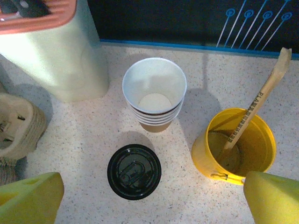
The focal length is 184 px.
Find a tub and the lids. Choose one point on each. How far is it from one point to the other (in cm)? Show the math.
Tub: pixel (200, 151), depth ≈ 28.4 cm
Lids: pixel (134, 171), depth ≈ 31.7 cm
Difference in the image plane ≈ 11.4 cm
Depth difference = 31.7 - 28.4 = 3.3 cm
Straight-line distance = √(difference in the image plane² + depth difference²) = √(11.4² + 3.3²) = 11.9 cm
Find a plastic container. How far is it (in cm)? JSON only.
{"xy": [51, 52], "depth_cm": 25.4}
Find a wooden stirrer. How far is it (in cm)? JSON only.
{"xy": [264, 95], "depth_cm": 23.5}
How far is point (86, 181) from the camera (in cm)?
33.9
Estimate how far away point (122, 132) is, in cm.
37.3
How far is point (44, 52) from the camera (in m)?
0.251
